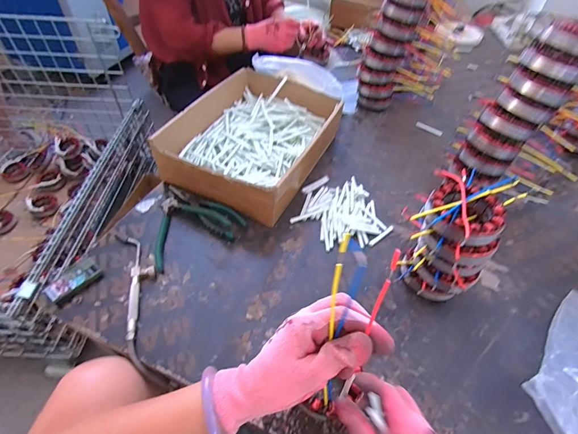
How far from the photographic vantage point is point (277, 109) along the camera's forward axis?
0.70 metres

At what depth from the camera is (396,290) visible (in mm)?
489

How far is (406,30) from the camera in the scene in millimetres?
694

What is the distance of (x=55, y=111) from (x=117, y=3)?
49.4 cm

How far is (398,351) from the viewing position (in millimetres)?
427

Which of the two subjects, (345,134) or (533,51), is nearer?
(533,51)

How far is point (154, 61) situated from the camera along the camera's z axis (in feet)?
3.37

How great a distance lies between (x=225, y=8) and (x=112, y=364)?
934mm

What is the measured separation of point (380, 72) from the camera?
2.447 ft

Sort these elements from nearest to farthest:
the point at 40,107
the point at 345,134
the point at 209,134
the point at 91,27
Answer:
the point at 209,134, the point at 345,134, the point at 91,27, the point at 40,107

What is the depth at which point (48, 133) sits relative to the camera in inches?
48.46

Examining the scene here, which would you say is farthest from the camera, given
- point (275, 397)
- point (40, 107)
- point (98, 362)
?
point (40, 107)

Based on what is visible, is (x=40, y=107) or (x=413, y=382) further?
(x=40, y=107)

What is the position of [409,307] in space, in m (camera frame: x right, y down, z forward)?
(0.175, 0.130, 0.471)

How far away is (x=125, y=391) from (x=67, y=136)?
3.899ft

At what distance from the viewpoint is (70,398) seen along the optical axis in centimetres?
32.4

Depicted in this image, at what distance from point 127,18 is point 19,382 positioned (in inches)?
44.61

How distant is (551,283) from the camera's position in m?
0.51

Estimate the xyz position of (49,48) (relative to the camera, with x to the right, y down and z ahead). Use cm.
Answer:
(-74.1, -52.2, 100.6)

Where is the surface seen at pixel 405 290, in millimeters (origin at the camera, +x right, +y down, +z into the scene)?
(174, 110, 489)

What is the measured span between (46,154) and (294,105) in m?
1.05

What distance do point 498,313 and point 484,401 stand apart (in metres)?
0.13

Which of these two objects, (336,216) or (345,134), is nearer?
(336,216)
